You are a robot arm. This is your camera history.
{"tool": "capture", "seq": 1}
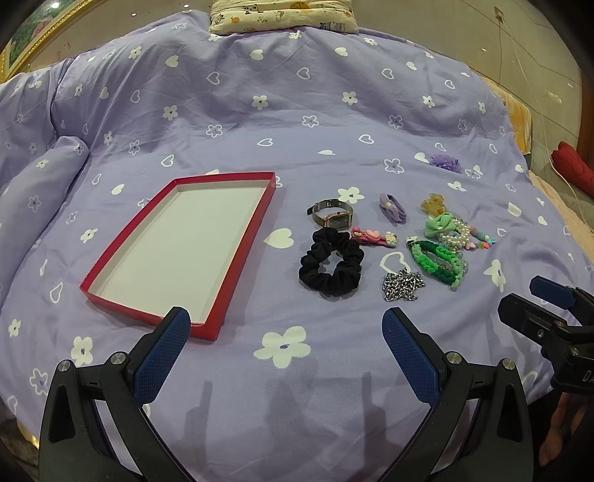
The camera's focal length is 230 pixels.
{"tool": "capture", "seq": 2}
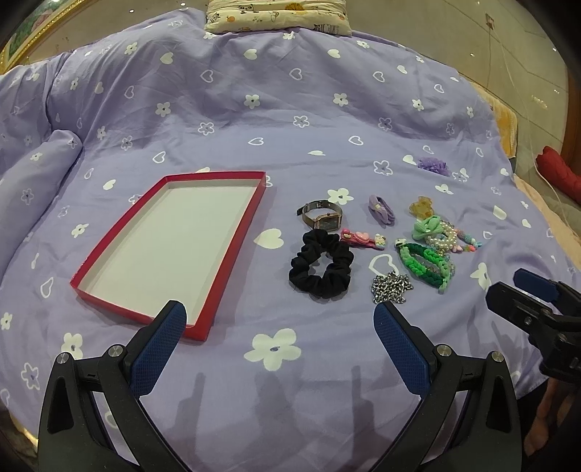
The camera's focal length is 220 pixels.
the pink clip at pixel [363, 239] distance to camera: 25.7 centimeters
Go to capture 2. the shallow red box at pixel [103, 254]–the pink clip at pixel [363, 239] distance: 36.0 centimeters
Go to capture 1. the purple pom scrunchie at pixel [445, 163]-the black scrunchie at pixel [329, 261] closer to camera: the black scrunchie
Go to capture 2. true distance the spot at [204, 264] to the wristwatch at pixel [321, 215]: 15.7 centimeters
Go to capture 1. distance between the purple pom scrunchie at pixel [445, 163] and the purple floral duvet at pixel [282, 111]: 41.9 centimeters
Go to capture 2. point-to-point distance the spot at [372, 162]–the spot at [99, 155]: 72.4 centimeters
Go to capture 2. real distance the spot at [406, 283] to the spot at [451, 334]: 7.7 centimeters
